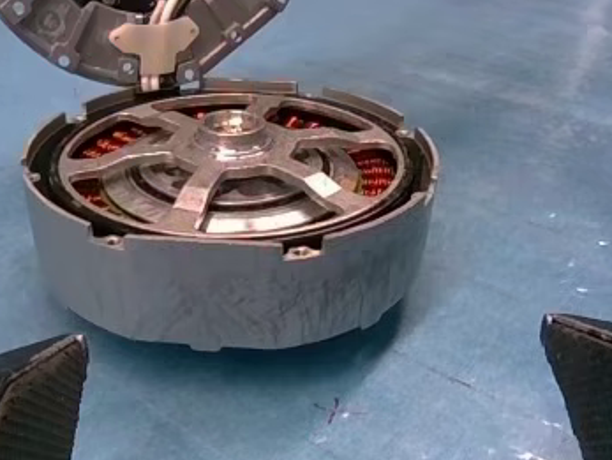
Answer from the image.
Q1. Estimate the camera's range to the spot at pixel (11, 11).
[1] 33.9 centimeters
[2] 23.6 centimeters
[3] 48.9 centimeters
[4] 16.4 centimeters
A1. [4]

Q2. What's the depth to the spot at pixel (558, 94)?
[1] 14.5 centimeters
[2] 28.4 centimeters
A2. [2]

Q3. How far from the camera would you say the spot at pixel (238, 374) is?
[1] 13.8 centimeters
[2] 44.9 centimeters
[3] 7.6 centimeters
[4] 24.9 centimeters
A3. [1]

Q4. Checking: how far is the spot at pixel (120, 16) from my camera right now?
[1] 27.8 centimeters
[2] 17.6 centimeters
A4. [2]

